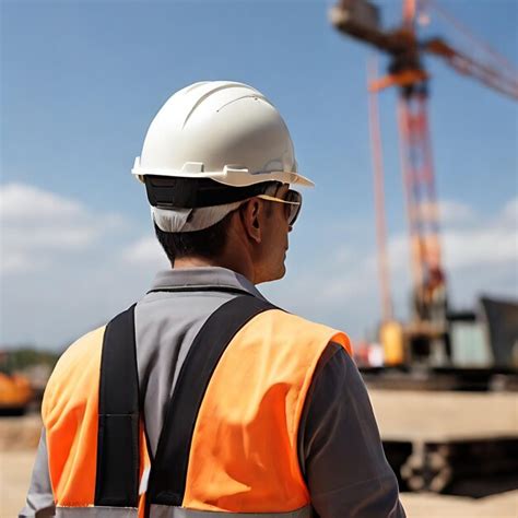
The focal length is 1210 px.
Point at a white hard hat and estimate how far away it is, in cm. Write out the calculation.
Pixel: (219, 138)
Edges: (149, 131), (291, 144)
Apparent span = sqrt((291 - 149)^2 + (144 - 131)^2) = 143 px
True span: about 20.9 cm
Distance from the camera = focal length * true span / apparent span = 1210 * 20.9 / 143 = 176.8 cm
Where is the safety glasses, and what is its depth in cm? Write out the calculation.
Pixel: (289, 204)
Edges: (258, 195), (299, 211)
Apparent span = sqrt((299 - 258)^2 + (211 - 195)^2) = 44 px
True span: about 6.6 cm
Distance from the camera = focal length * true span / apparent span = 1210 * 6.6 / 44 = 181.5 cm
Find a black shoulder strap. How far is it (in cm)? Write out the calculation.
Pixel: (192, 396)
Edges: (151, 503), (236, 297)
Apparent span = sqrt((236 - 151)^2 + (503 - 297)^2) = 223 px
True span: about 29.2 cm
Distance from the camera = focal length * true span / apparent span = 1210 * 29.2 / 223 = 158.4 cm
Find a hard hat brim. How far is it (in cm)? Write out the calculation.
Pixel: (227, 176)
Edges: (131, 169), (313, 183)
Apparent span = sqrt((313 - 131)^2 + (183 - 169)^2) = 183 px
True span: about 25.8 cm
Distance from the camera = focal length * true span / apparent span = 1210 * 25.8 / 183 = 170.6 cm
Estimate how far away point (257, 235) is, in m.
1.728
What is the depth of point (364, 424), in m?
1.564
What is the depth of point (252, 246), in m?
1.735
